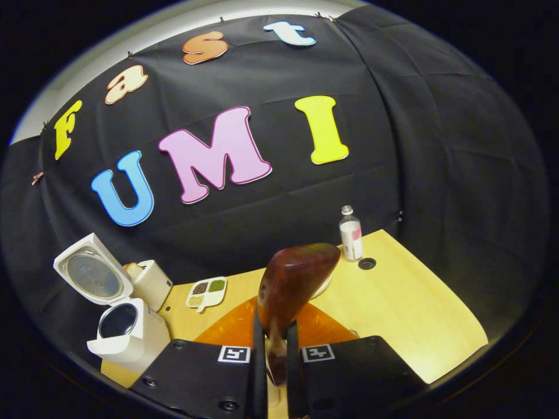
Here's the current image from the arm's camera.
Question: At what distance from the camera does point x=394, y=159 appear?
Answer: 71.2 centimeters

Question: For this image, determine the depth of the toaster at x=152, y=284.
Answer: 52.4 centimeters

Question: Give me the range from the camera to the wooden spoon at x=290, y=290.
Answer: 7.1 centimeters

